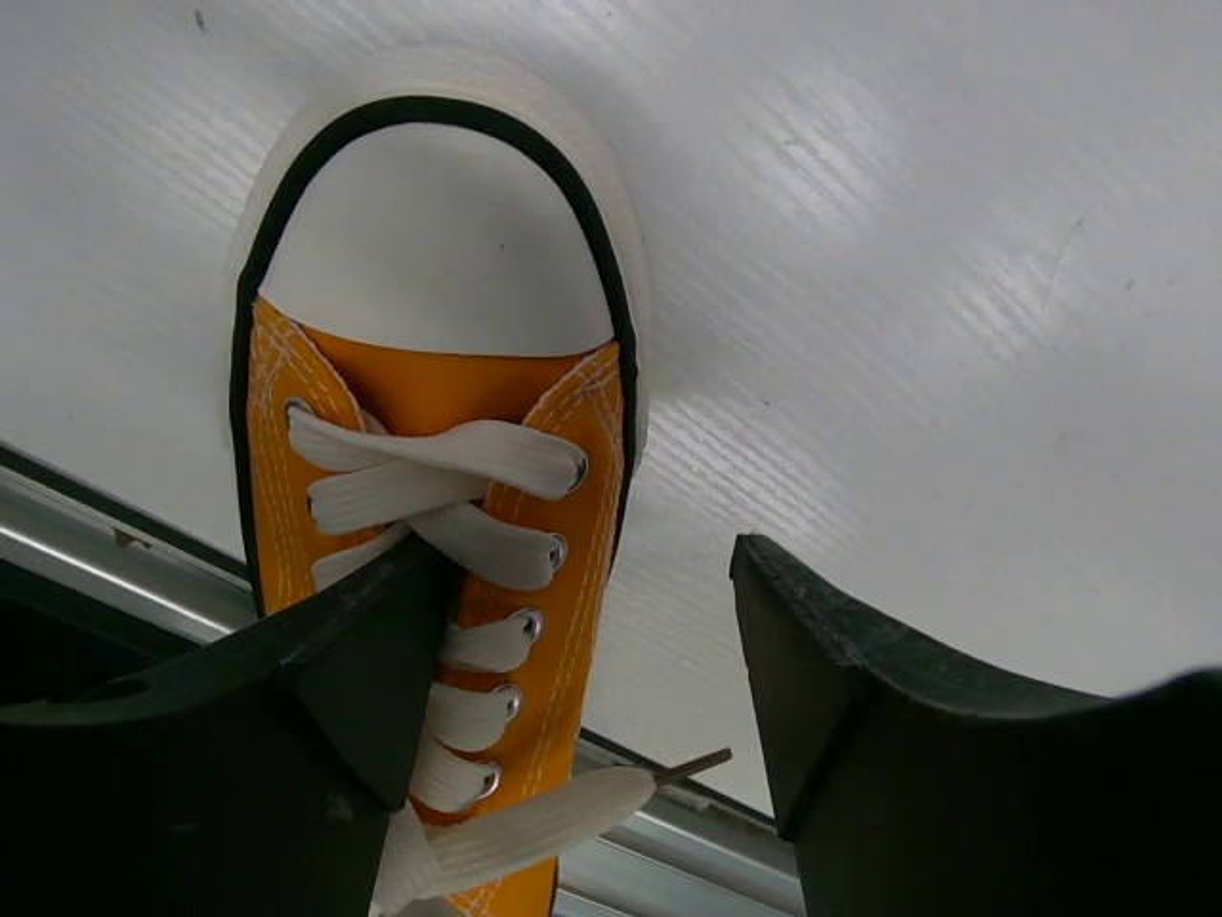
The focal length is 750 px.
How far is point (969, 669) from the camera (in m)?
0.08
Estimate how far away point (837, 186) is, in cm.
15.8
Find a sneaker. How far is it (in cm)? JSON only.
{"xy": [440, 258], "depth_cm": 11.6}
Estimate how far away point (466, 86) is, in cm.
11.8
